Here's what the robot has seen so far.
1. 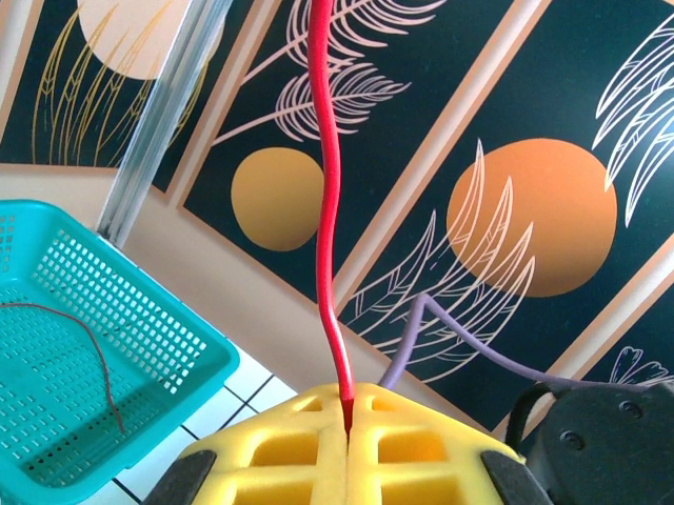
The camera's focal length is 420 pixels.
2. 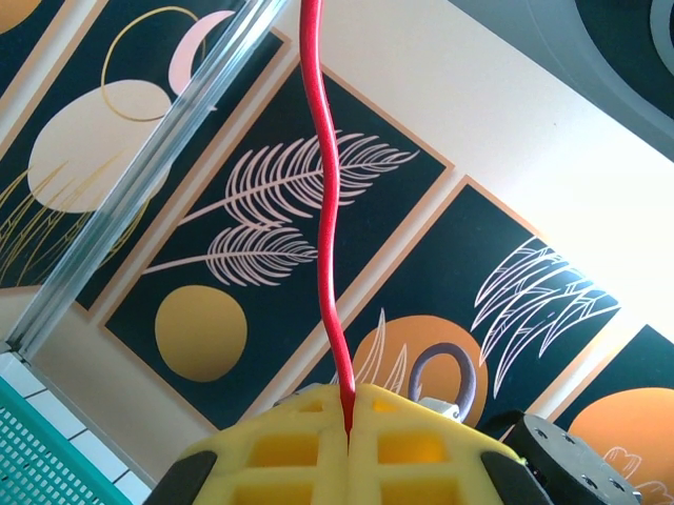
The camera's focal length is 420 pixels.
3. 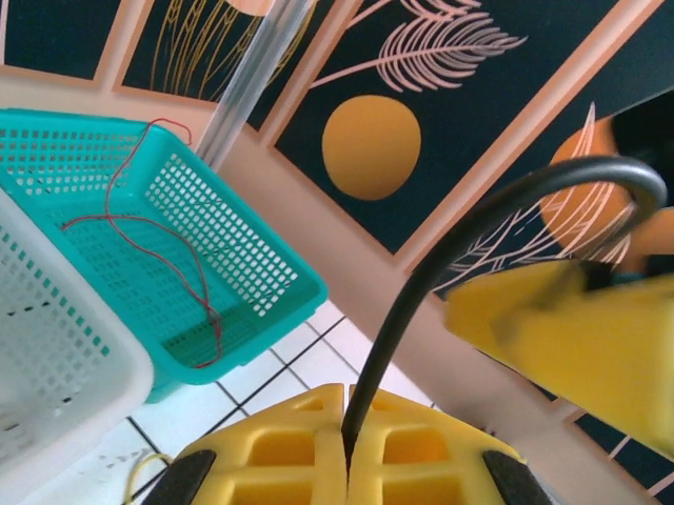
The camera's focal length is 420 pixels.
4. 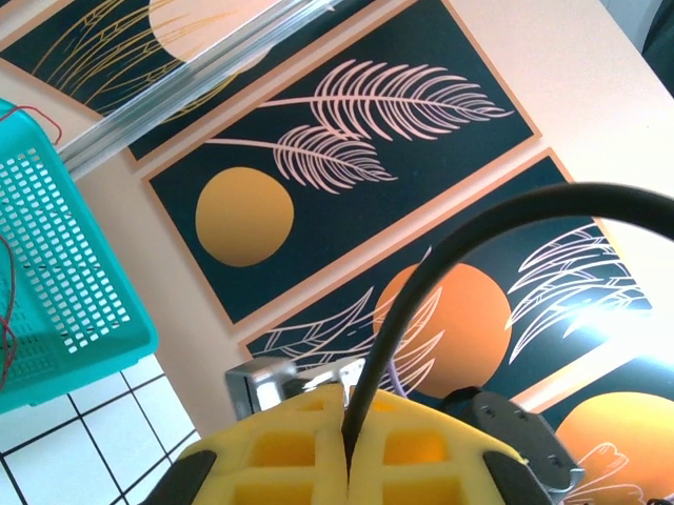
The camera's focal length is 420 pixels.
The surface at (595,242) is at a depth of 672 mm.
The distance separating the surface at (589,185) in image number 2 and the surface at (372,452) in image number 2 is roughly 703 mm.
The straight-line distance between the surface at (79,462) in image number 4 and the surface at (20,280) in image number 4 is 222 mm.
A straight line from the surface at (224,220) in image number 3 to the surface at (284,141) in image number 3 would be 276 mm long.
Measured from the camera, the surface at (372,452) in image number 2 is 65 mm away.
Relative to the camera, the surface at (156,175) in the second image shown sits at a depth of 740 mm.
